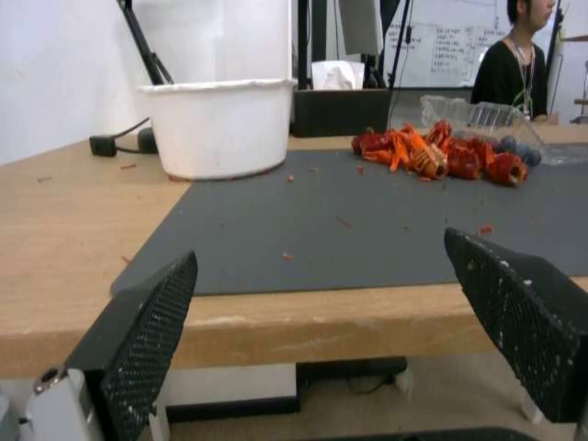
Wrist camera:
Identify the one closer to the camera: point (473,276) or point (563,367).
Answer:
point (563,367)
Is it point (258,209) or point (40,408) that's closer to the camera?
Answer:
point (40,408)
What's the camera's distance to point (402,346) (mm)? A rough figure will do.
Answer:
196
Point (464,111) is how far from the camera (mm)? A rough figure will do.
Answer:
459
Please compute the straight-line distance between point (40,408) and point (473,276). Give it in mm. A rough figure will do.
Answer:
122
